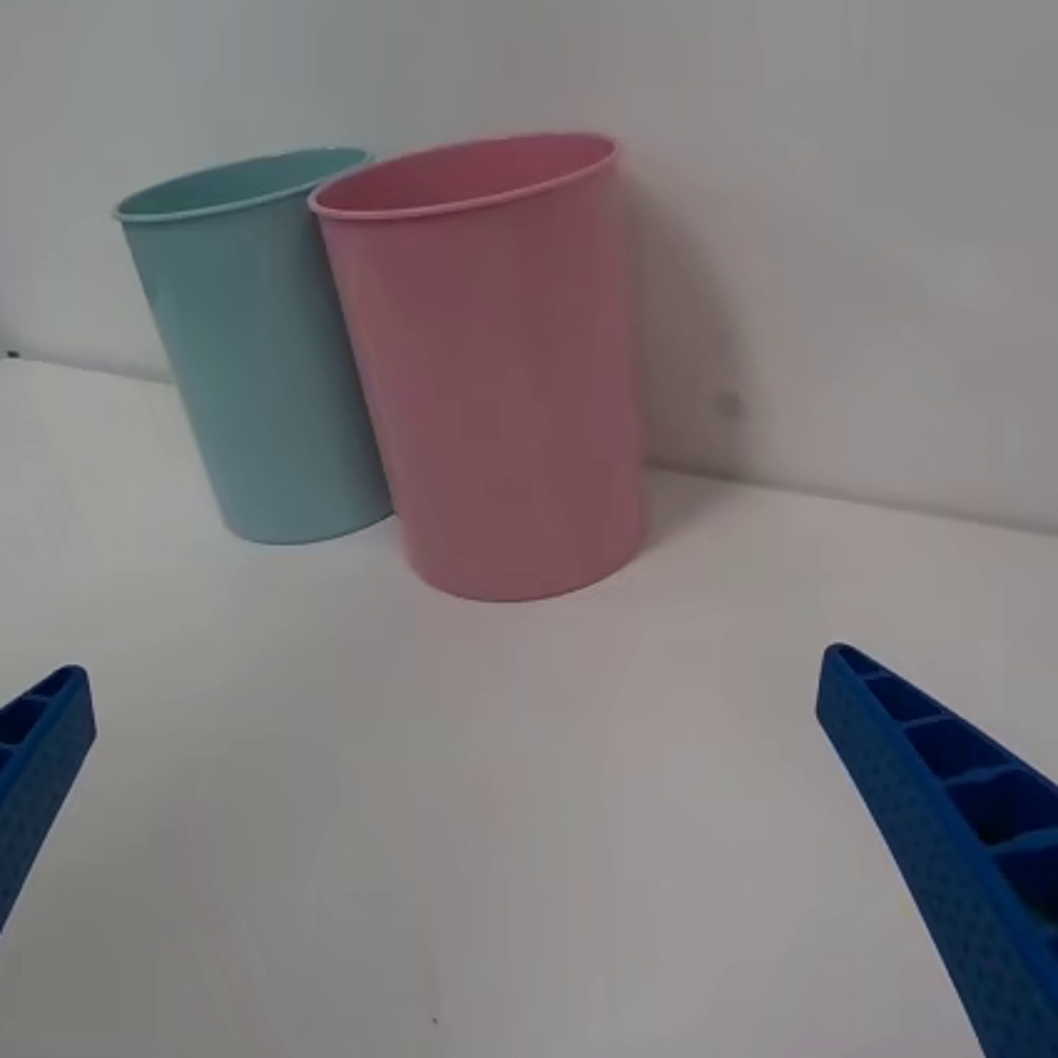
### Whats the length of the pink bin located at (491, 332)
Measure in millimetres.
263 mm

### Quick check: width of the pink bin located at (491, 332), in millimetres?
140 mm

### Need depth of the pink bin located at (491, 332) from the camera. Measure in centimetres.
46.2 cm

